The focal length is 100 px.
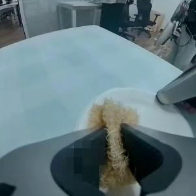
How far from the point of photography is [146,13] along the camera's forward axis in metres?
1.639

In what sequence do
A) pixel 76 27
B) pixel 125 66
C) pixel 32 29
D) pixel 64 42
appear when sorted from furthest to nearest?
pixel 32 29 > pixel 76 27 > pixel 64 42 > pixel 125 66

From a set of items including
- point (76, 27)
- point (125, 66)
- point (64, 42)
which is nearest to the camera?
point (125, 66)

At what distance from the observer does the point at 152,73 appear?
0.194 meters

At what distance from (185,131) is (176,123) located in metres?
0.020

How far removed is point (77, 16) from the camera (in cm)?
141.2

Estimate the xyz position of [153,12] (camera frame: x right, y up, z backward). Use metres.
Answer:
(1.627, 2.482, -1.914)

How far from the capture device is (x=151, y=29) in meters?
2.343

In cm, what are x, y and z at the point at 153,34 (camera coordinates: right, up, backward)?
(177.6, 201.7, -242.2)

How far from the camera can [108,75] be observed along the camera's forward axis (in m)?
0.178

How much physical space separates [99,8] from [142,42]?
54.06 inches

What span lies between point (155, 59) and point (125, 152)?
0.818 ft

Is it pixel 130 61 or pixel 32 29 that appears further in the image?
pixel 32 29

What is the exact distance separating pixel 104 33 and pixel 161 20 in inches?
145.84

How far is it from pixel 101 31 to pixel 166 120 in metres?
0.341

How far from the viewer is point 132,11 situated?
173.6cm

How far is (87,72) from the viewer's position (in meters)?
0.177

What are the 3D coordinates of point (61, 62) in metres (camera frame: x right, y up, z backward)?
(-0.075, 0.067, -0.185)

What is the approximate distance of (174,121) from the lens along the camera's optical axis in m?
0.132

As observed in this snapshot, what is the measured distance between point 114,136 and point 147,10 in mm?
2827

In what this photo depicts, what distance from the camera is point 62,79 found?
0.533 ft

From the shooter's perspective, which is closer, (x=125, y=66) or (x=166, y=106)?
(x=166, y=106)

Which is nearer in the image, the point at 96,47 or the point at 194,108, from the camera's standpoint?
the point at 194,108
